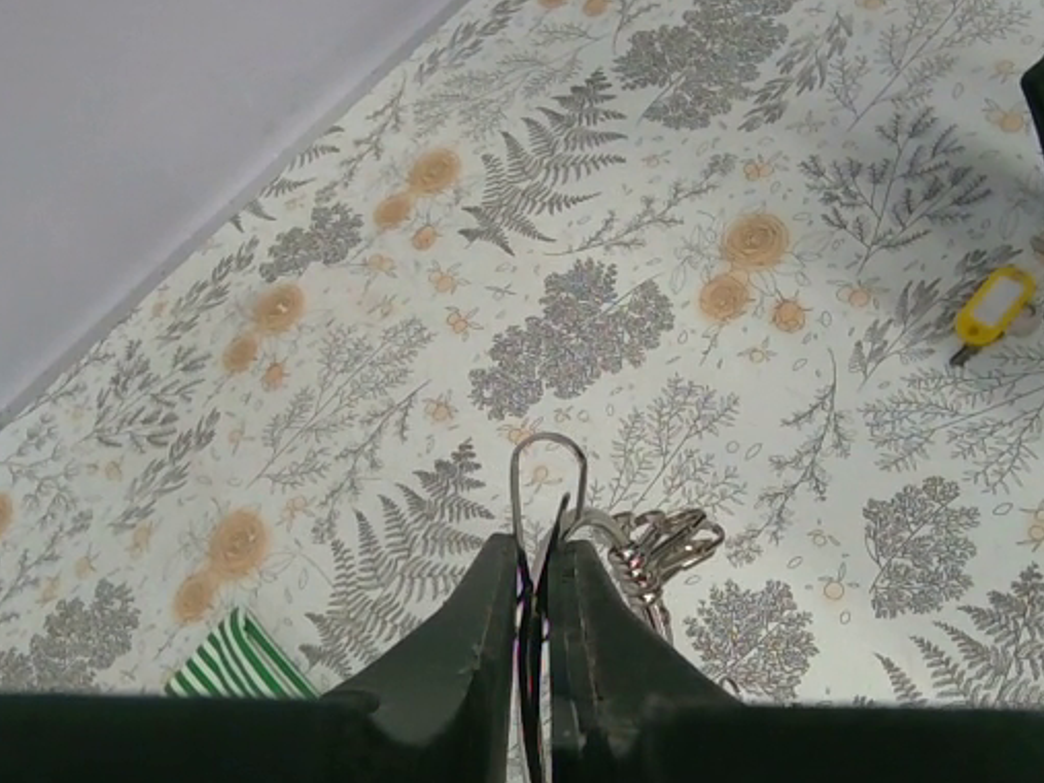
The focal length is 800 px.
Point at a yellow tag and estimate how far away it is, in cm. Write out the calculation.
Position in the image: (1005, 291)
Endpoints: (964, 343), (1023, 271)
Size in the image = √((1023 - 964)² + (343 - 271)²) = 93 px
True size ≈ 5.0 cm
Depth = focal length × true size / size in the image = 800 × 5.0 / 93 = 43.0 cm
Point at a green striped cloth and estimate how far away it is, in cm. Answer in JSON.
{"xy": [237, 662], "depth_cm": 44.9}
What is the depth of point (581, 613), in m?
0.10
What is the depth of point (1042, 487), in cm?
37.6
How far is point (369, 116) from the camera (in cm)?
61.1
